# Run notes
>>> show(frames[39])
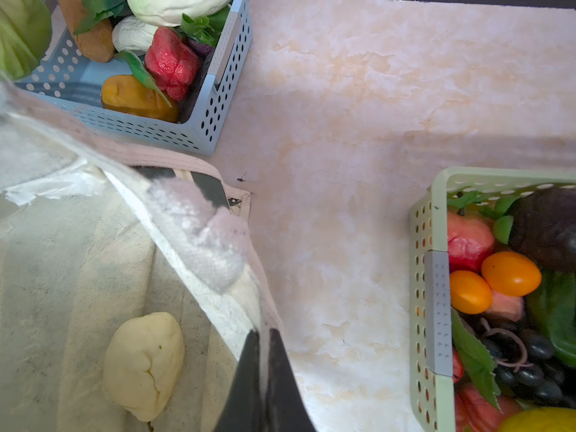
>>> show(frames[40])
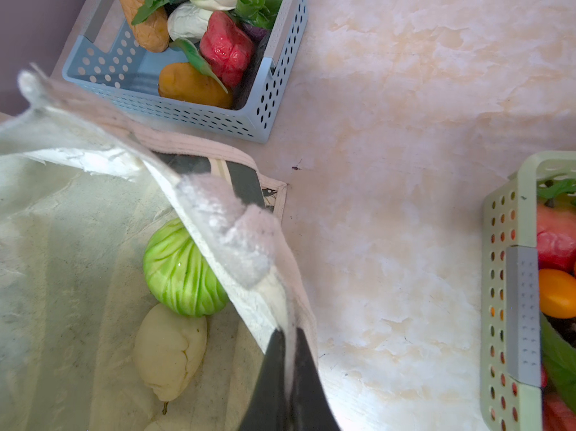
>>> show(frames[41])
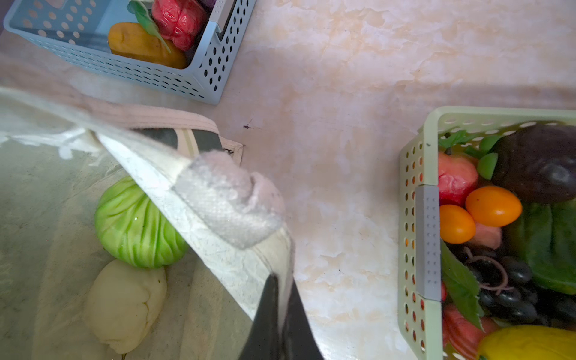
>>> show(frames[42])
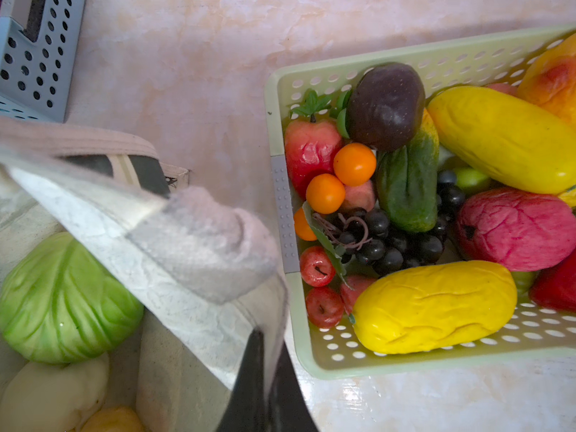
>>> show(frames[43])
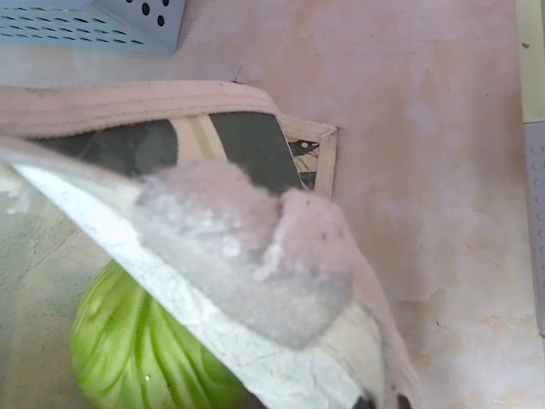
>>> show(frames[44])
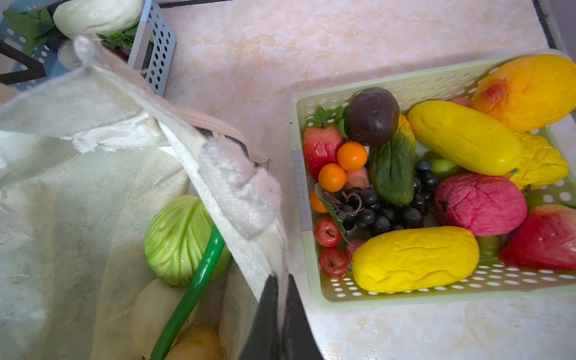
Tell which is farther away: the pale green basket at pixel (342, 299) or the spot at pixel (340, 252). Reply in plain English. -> The spot at pixel (340, 252), by depth.
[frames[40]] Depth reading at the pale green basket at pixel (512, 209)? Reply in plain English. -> Its depth is about 184 mm.
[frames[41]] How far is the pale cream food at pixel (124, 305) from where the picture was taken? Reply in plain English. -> The pale cream food at pixel (124, 305) sits about 186 mm away.
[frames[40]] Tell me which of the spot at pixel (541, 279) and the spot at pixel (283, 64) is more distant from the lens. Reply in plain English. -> Looks like the spot at pixel (283, 64).
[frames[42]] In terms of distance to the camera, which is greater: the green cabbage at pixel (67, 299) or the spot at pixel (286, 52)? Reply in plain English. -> I'd go with the spot at pixel (286, 52).
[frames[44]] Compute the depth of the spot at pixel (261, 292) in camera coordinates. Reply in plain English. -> It's roughly 85 mm from the lens.
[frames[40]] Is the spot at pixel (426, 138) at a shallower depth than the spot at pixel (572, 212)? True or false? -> False.
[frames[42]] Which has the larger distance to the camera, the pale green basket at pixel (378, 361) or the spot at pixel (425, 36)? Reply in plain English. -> It would be the spot at pixel (425, 36).
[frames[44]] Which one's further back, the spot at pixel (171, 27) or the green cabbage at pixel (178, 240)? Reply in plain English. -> The spot at pixel (171, 27), by depth.
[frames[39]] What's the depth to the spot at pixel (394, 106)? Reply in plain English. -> The spot at pixel (394, 106) sits about 315 mm away.
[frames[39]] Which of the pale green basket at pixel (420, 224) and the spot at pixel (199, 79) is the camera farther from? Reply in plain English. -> The spot at pixel (199, 79) sits farther back.
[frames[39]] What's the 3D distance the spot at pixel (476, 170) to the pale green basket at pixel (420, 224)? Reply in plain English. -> approx 63 mm
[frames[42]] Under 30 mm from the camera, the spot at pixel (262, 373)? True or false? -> False.
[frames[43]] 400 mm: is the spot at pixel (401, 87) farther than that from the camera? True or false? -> False.
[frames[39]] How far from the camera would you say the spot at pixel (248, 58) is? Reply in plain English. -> 344 mm, roughly.
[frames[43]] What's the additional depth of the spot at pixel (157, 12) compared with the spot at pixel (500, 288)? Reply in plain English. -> Around 89 mm deeper.
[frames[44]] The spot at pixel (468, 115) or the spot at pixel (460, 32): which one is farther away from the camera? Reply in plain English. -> The spot at pixel (460, 32) lies farther out.
